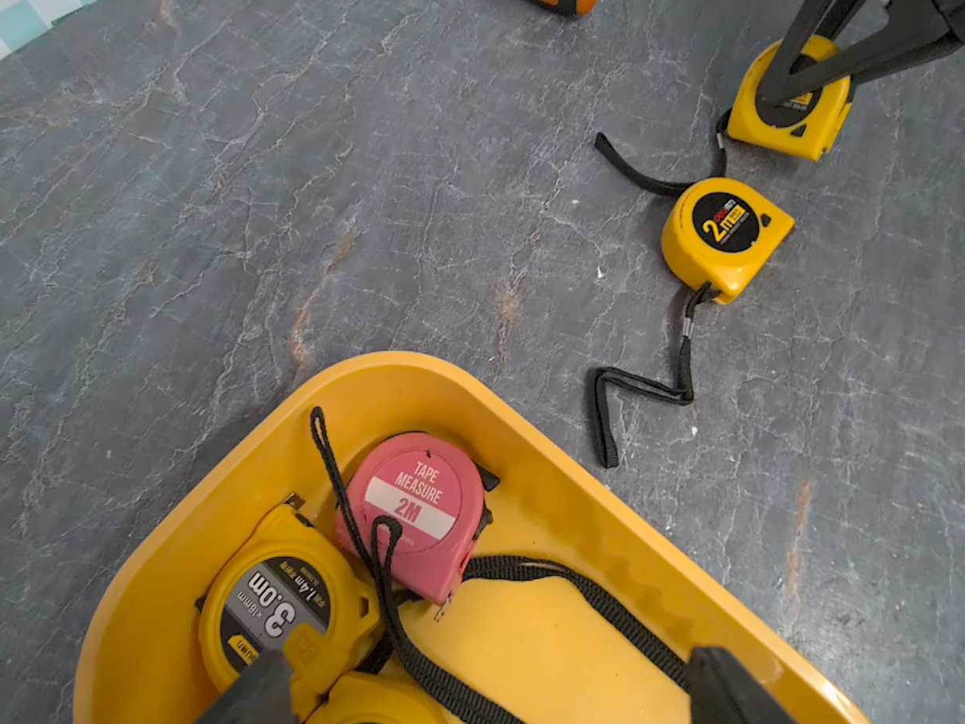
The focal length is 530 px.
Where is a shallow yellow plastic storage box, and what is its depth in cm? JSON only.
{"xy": [520, 637], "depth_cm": 22.0}
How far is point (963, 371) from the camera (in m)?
0.269
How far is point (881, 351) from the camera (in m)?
0.274
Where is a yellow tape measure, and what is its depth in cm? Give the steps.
Location: (289, 598)
Edge pixels: (223, 568), (340, 675)
Span in pixels = sqrt((340 - 223)^2 + (675 - 568)^2) = 159 px
True span ≈ 5.8 cm
Depth = focal length * true span / span in pixels = 530 * 5.8 / 159 = 19.3 cm
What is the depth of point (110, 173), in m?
0.316
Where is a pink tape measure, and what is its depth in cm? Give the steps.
Location: (415, 480)
Edge pixels: (358, 469), (473, 544)
Span in pixels = sqrt((473 - 358)^2 + (544 - 469)^2) = 137 px
True span ≈ 5.7 cm
Depth = focal length * true span / span in pixels = 530 * 5.7 / 137 = 22.1 cm
